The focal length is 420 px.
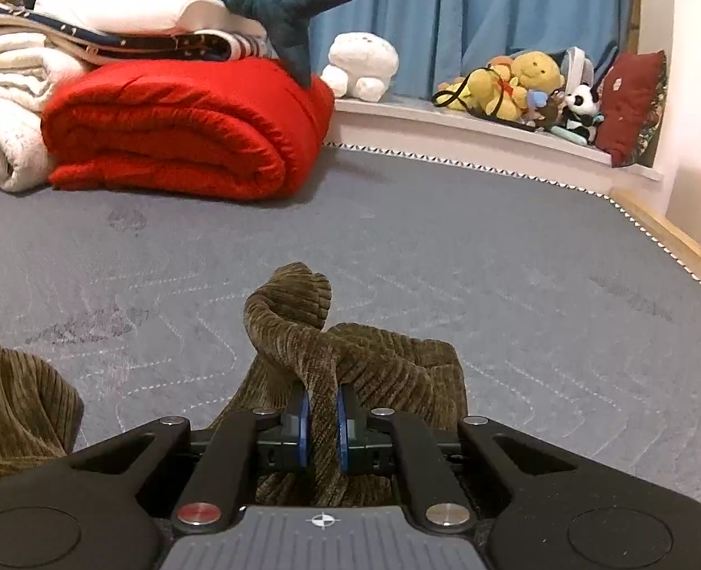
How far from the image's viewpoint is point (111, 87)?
1.986ft

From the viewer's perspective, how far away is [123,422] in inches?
10.65

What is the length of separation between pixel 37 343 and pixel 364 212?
541 millimetres

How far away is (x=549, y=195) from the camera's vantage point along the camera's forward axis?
0.989m

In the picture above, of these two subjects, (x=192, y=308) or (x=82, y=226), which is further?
(x=82, y=226)

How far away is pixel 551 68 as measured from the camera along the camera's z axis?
3.596 feet

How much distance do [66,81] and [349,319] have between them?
835 mm

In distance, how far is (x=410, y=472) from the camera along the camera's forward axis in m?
0.071

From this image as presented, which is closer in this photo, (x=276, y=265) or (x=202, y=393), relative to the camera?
(x=202, y=393)

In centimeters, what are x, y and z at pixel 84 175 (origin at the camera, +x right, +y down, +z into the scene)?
(-55.0, -23.3, 72.1)

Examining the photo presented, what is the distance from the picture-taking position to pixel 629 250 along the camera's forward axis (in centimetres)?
70.4

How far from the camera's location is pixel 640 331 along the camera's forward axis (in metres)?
0.445

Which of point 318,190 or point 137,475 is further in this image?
point 318,190

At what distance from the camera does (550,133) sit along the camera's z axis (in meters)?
1.206

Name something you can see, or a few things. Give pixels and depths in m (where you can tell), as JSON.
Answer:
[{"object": "pants", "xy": [298, 321]}, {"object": "rolled red duvet", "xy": [182, 141], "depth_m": 0.659}]

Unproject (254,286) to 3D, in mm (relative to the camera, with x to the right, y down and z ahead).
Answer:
(-108, 1, 467)

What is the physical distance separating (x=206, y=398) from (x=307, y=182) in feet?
2.057

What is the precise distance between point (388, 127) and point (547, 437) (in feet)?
3.259
